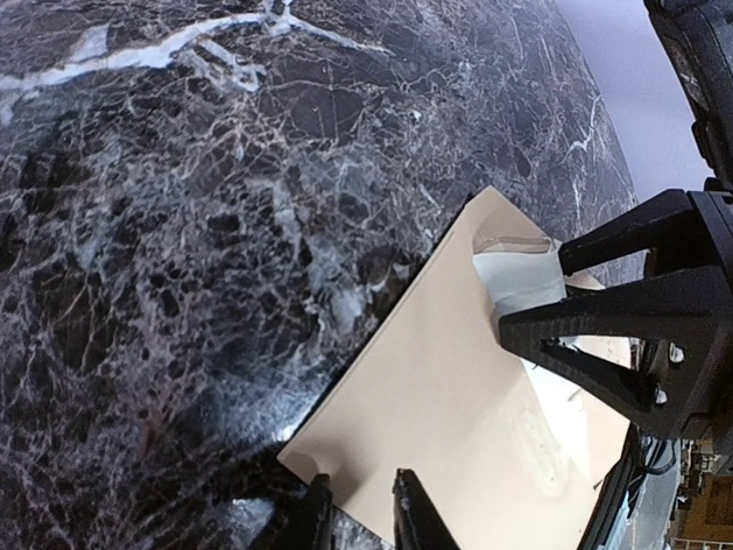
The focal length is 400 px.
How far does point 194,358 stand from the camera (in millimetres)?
80

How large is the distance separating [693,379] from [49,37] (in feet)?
0.646

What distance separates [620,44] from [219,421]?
533mm

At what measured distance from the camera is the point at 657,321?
91 millimetres

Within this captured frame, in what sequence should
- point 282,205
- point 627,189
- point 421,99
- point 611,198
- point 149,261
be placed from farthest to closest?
point 627,189 > point 611,198 > point 421,99 > point 282,205 > point 149,261

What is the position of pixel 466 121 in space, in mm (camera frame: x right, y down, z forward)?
(43, -66, 160)

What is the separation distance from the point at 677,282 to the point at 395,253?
0.088 metres

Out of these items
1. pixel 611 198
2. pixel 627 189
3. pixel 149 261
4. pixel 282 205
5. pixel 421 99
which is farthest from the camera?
pixel 627 189

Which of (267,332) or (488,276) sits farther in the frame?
(488,276)

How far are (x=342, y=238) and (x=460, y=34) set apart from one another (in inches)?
5.47

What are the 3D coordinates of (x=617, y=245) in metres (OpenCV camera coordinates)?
(0.095, -0.011, 0.131)

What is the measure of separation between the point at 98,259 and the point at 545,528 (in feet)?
0.744

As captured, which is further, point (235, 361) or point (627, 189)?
point (627, 189)

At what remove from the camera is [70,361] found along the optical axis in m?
0.063

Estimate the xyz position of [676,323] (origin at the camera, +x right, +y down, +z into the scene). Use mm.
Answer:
(85, 13, 86)

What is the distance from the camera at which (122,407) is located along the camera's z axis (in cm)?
6.8

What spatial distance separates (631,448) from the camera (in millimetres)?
285

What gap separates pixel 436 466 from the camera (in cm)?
12.1

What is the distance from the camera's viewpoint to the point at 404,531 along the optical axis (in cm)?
6.4

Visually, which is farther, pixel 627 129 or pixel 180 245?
pixel 627 129

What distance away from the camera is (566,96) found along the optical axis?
10.57 inches

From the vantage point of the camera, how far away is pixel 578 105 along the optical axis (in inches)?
11.28

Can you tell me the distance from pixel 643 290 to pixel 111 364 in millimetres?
139
